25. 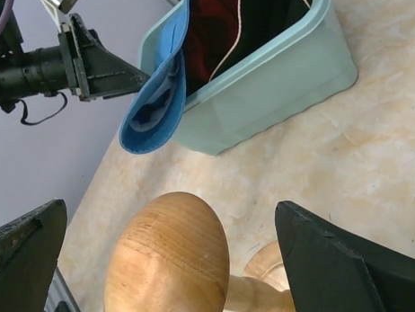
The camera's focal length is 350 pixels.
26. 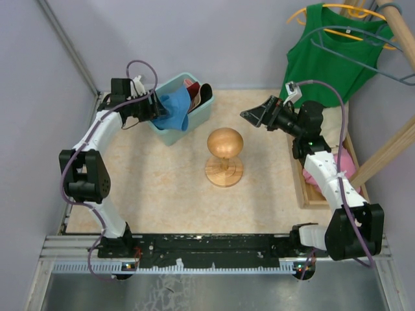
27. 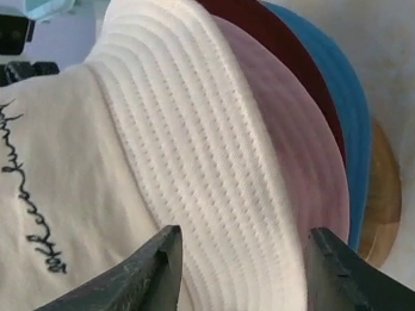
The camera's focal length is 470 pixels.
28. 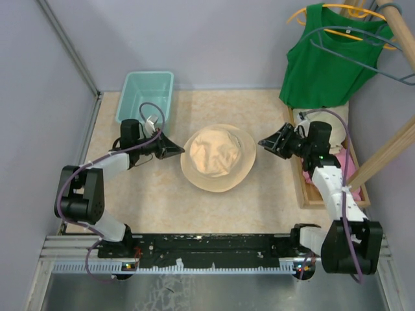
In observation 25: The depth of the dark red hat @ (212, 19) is 38.8 cm.
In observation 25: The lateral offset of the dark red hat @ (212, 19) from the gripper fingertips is 4.0 cm right.
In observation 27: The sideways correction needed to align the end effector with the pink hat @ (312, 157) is 3.0 cm right.
